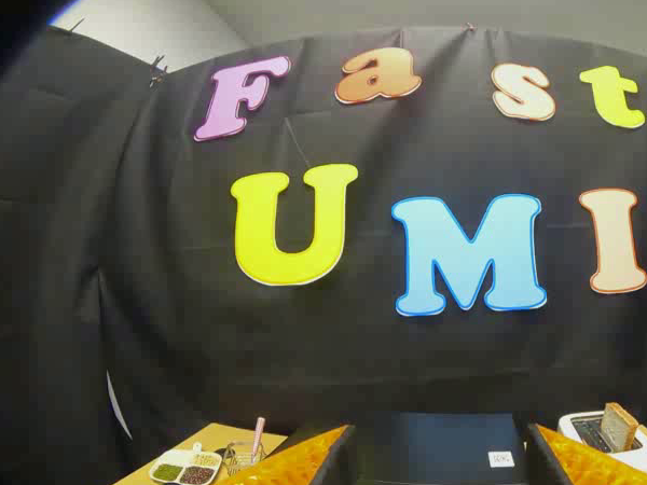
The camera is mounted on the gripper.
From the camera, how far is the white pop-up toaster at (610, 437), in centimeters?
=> 28.8
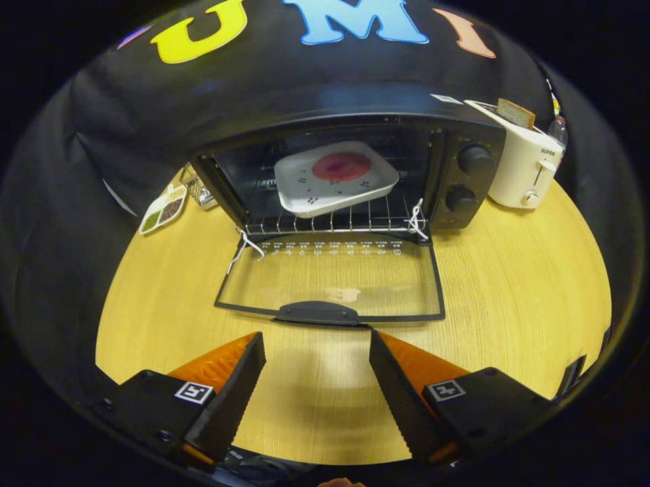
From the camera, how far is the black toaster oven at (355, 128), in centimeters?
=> 16.9
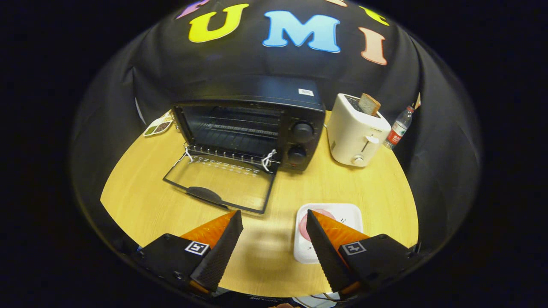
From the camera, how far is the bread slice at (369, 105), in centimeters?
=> 29.5
